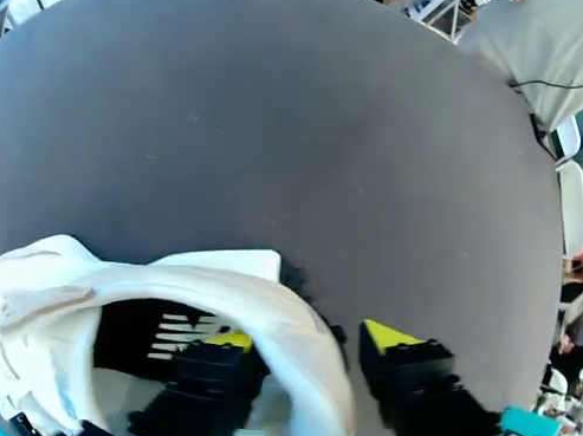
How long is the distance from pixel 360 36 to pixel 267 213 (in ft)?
0.710

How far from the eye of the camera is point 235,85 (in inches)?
6.79

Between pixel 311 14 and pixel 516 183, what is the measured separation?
366 millimetres

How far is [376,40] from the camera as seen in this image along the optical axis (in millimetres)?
216

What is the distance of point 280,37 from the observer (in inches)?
7.35

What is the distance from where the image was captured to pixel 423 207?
0.204 meters

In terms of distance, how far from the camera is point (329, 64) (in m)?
0.195

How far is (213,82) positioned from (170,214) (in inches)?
4.15

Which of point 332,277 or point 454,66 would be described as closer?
point 332,277

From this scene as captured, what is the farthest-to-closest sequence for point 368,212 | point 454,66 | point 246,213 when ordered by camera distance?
point 454,66
point 368,212
point 246,213

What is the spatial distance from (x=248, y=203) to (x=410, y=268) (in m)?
0.143

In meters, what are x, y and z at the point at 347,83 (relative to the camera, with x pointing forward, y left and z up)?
(0.198, -0.047, 0.122)

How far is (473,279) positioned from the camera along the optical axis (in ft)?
0.707

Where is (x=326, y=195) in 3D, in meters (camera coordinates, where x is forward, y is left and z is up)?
(0.181, -0.026, 0.016)

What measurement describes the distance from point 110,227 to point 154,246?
0.124ft

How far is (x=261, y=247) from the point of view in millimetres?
166

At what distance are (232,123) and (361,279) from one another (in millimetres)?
151

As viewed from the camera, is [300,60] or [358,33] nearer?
[300,60]

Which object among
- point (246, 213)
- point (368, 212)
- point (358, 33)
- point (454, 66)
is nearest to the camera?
point (246, 213)

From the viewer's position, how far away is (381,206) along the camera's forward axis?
0.631 feet

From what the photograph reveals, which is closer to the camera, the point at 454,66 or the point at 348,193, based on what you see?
the point at 348,193

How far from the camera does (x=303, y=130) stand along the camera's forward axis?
0.182m

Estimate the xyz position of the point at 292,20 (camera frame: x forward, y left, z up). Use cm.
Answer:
(19.2, 0.5, 19.7)
